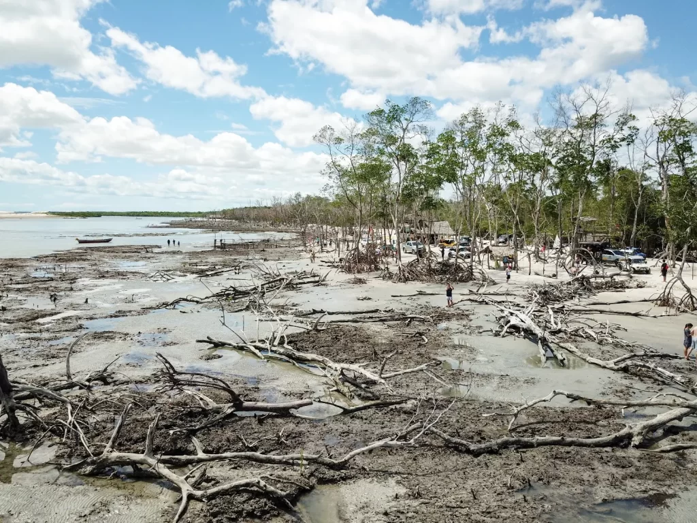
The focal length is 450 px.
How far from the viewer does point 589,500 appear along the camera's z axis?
6.26 m

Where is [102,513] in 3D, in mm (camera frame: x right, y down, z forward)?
(-3322, 3405, 6062)

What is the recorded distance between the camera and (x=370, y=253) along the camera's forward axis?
33406 millimetres

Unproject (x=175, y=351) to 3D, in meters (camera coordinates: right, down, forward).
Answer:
(-5.45, 2.83, 14.18)

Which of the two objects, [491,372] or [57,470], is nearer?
[57,470]

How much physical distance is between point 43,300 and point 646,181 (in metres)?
48.3

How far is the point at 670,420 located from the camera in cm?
792

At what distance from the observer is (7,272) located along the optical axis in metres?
33.7

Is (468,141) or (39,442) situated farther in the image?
(468,141)

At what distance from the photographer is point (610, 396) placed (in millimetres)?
10156

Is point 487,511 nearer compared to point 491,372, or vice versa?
point 487,511

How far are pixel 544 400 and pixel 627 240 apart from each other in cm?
4400

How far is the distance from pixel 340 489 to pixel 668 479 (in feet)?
16.0

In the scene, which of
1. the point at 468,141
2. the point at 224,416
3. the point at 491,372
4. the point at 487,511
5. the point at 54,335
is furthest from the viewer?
the point at 468,141

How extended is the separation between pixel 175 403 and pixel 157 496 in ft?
9.22

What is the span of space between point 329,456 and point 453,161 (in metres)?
26.4

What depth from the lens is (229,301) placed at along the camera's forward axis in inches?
888

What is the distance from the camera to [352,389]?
10578mm

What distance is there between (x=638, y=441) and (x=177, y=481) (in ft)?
24.2

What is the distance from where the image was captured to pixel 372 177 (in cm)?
3309

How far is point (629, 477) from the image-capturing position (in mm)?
6766

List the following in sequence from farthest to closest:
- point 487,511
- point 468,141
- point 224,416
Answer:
1. point 468,141
2. point 224,416
3. point 487,511

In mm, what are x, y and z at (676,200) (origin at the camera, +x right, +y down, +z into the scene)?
(21144, -3930, 28969)
